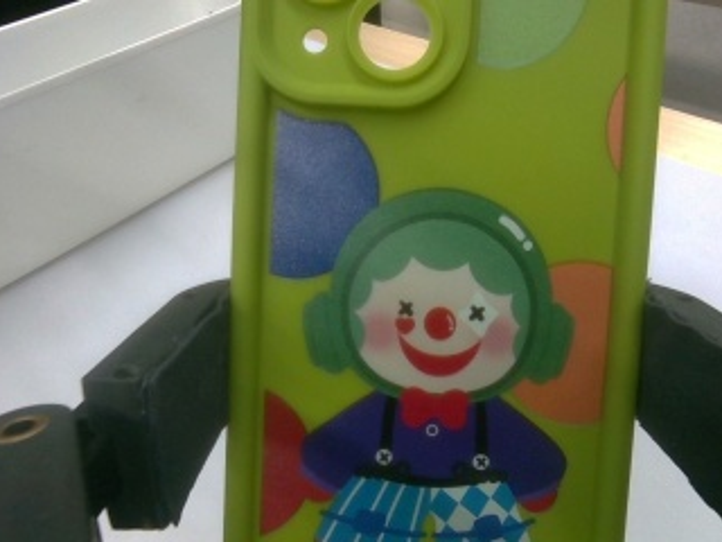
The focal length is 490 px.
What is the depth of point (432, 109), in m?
0.078
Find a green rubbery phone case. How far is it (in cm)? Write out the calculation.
Pixel: (447, 163)
Edges: (233, 265), (643, 276)
Span in pixels = sqrt((643 - 233)^2 + (276 - 265)^2) = 410 px
Physical span ≈ 6.7 cm
Depth = focal length * physical span / span in pixels = 490 * 6.7 / 410 = 8.0 cm
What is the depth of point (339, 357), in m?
0.080
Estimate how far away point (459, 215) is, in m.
0.079
